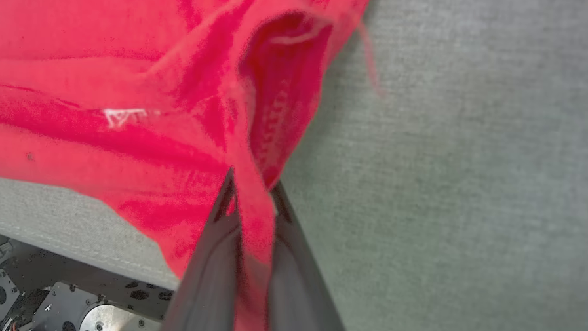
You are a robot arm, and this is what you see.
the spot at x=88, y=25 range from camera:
12.8 cm
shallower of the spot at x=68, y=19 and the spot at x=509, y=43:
the spot at x=509, y=43
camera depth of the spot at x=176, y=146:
12.6 cm
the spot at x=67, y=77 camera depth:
12.4 cm
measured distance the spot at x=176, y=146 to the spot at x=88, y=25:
6.9 cm
